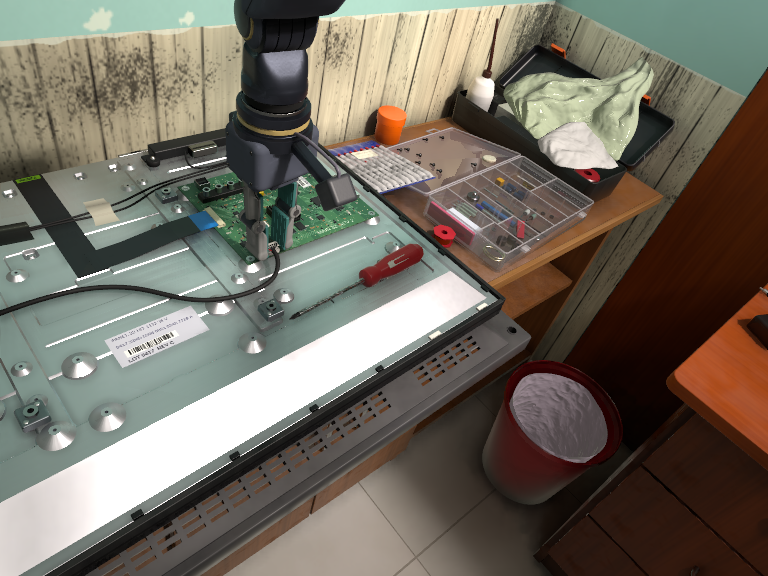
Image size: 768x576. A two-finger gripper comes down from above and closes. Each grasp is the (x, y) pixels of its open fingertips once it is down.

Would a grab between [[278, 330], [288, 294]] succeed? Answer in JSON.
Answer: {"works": false, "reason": "slips"}

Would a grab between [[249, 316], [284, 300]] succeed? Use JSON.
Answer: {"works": true}

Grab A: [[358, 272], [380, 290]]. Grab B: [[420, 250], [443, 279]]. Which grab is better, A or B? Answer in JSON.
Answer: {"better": "A", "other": "off_balance"}

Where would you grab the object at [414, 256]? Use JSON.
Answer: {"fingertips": [[347, 274], [372, 297]]}

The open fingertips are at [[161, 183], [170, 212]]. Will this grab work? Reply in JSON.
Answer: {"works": true}

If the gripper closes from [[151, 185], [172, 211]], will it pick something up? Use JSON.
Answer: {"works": true}

